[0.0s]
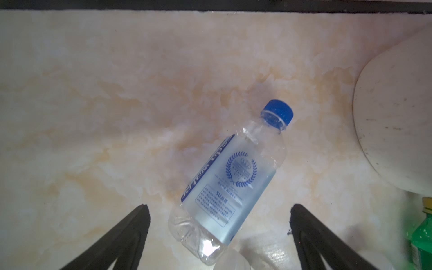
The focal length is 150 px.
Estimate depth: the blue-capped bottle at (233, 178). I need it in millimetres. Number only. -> 132
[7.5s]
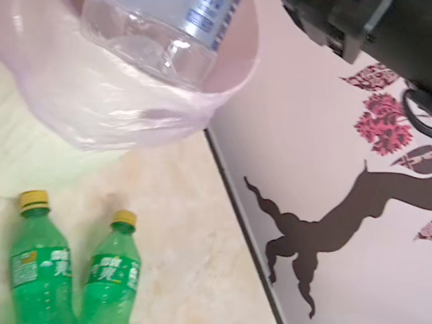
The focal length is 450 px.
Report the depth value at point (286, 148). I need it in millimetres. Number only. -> 774
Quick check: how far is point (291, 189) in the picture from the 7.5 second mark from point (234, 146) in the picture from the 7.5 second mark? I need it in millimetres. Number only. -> 134
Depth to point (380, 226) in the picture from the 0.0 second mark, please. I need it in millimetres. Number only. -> 223
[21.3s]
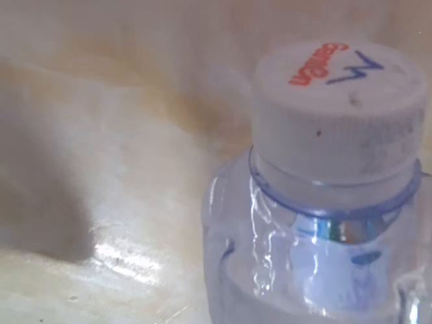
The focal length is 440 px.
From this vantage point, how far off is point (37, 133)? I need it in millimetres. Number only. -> 94
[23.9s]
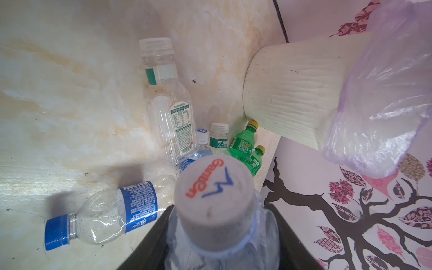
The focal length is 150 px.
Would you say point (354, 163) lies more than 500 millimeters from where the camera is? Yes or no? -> No
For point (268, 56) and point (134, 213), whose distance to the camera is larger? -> point (268, 56)
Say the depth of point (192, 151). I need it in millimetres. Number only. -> 248
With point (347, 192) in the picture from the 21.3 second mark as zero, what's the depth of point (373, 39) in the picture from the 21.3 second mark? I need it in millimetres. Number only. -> 38
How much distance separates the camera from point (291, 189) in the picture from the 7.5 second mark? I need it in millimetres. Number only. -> 785
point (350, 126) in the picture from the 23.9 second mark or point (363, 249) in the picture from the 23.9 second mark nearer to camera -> point (350, 126) in the picture from the 23.9 second mark
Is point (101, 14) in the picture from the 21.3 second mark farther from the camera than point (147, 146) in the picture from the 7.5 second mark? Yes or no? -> No
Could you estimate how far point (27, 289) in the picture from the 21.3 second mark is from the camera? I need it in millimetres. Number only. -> 114
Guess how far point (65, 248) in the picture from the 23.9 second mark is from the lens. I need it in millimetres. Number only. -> 204
